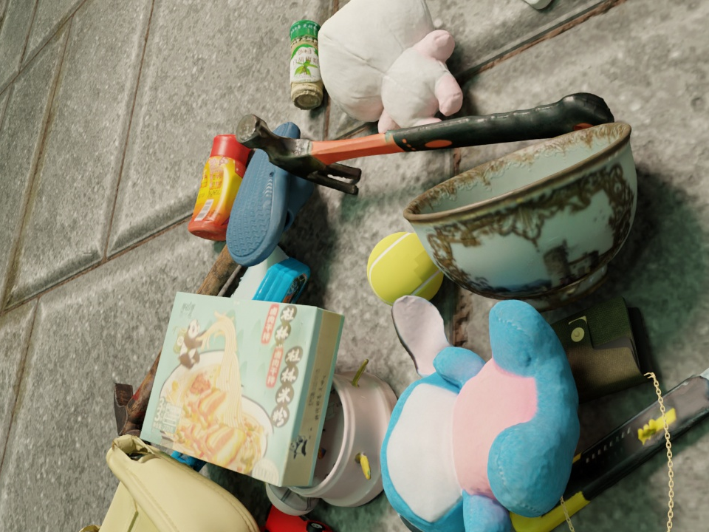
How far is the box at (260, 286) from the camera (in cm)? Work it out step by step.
Opposite edges: (286, 255), (172, 457)
Real size ≈ 25.2 cm
Apparent size = sqrt((286 - 172)^2 + (457 - 255)^2) = 232 px
Focal length ≈ 680 px
Depth = focal length * real size / apparent size = 680 * 25.2 / 232 = 73.9 cm
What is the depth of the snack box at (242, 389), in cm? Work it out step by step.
Opposite edges: (265, 301), (231, 471)
Real size ≈ 15.3 cm
Apparent size = sqrt((265 - 231)^2 + (471 - 301)^2) = 173 px
Depth = focal length * real size / apparent size = 680 * 15.3 / 173 = 60.1 cm
